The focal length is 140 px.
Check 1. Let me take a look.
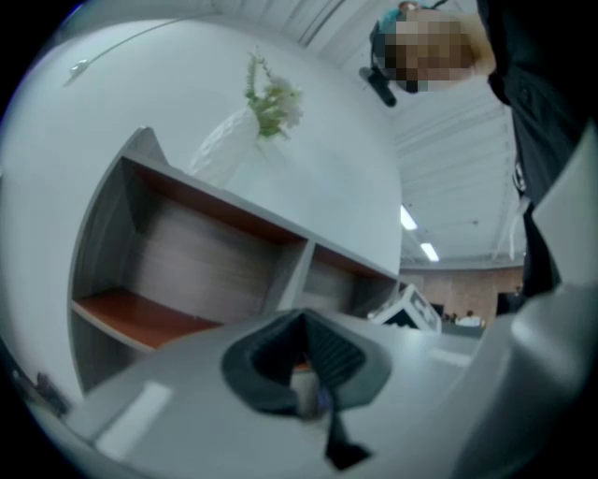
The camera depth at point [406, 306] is 4.3 in.
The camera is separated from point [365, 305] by 15.3 in.
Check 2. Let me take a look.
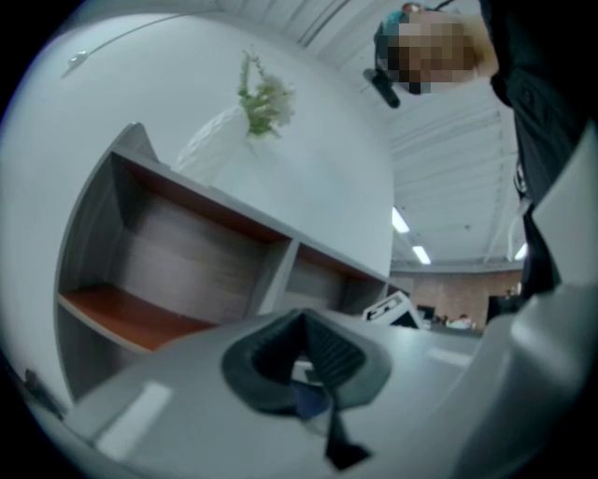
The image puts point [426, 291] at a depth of 143.6 in.
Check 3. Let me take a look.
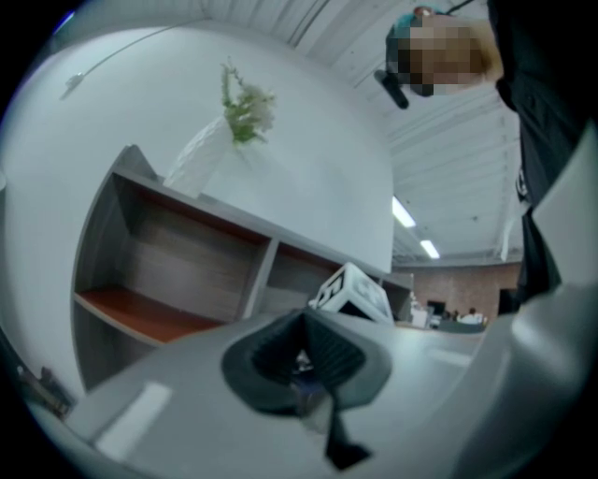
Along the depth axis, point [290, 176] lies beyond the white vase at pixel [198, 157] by 8.6 in.
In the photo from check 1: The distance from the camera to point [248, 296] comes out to 10.5 in.
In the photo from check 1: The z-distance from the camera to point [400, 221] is 27.4 in.
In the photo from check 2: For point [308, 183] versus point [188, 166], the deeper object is point [308, 183].
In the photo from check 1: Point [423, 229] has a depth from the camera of 103.2 in.
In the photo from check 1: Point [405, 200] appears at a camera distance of 81.7 in.
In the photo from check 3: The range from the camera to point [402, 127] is 41.3 in.
